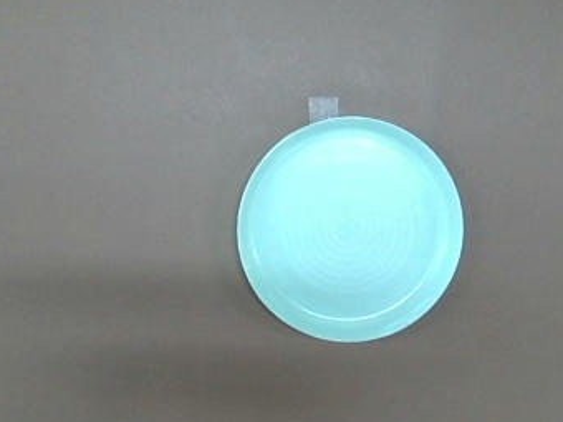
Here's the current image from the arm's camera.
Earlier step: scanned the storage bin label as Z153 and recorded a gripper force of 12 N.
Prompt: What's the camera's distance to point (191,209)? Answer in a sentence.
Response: That's 53.3 centimeters.

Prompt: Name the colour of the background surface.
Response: Brownish grey

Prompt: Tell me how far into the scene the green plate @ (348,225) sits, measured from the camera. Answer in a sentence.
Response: Its depth is about 53.9 centimeters.

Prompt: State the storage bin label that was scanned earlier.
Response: The storage bin label scanned earlier was Z153.

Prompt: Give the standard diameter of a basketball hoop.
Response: 18 inches (about 46 cm)

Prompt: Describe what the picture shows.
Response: A round, pale turquoise plate lies on a plain brownish-grey surface, with a small piece of clear tape sticking out from its top edge.

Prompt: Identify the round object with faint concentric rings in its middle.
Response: A plate

